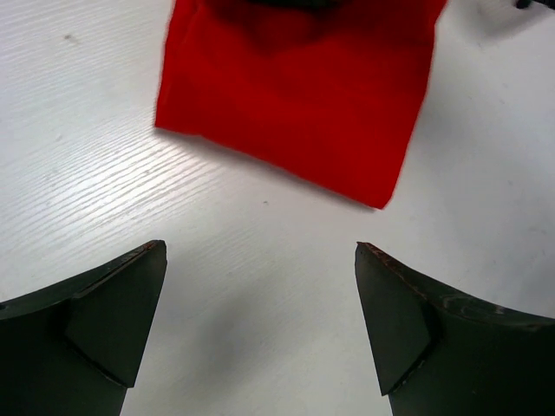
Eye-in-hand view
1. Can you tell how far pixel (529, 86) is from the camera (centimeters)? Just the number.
43.1
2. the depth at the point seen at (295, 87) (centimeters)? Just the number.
28.1
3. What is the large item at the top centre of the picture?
A red cloth
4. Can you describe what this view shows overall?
A piece of red fabric lies on a pale, slightly shiny surface, with something dark on top of it at the upper edge. Two dark gripper fingers reach in from the lower left and lower right, and nothing is held between them. Another small dark object is partly visible in the upper right corner.
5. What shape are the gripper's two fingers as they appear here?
Wedge-like, with angular tips
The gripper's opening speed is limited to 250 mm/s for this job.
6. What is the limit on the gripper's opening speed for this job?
The gripper's opening speed is limited to 250 mm/s.
